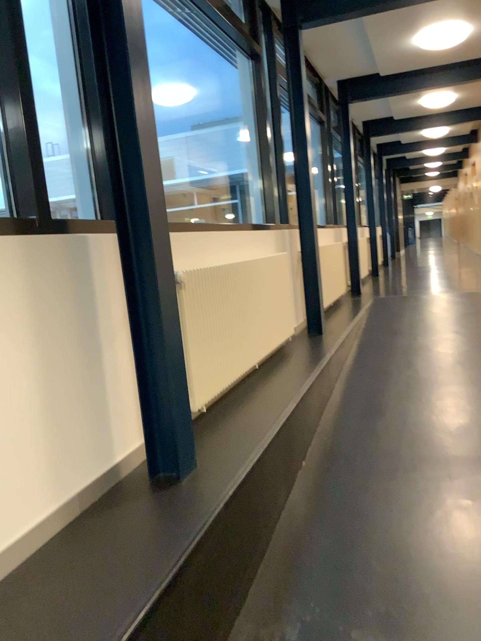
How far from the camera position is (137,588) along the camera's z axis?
1518 millimetres

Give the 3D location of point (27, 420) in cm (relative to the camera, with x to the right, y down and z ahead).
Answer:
(-71, 36, 178)

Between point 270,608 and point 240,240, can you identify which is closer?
point 270,608

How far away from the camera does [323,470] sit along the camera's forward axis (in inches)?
120

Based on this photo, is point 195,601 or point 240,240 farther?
point 240,240

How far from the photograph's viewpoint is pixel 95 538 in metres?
1.80

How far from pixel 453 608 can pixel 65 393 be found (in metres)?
1.65

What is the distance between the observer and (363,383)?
430 centimetres

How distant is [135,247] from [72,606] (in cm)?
129

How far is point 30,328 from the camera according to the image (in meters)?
1.81

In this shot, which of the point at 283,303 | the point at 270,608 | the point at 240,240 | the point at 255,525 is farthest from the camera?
the point at 283,303

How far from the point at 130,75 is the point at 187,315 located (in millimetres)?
1205

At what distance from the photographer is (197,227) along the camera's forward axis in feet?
10.6

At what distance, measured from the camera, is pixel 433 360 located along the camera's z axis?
4.61m

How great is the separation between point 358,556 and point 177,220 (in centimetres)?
195

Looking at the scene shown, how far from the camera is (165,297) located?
7.11ft

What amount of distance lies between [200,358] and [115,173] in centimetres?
108

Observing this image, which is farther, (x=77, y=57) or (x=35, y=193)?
(x=77, y=57)

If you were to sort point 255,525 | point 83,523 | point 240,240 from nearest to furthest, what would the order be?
point 83,523, point 255,525, point 240,240

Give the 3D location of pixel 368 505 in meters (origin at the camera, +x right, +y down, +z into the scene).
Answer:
(0.65, 0.96, 2.66)

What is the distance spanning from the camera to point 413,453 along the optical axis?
312 cm

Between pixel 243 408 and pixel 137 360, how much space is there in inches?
42.1

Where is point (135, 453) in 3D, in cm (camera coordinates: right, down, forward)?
(-48, 64, 243)
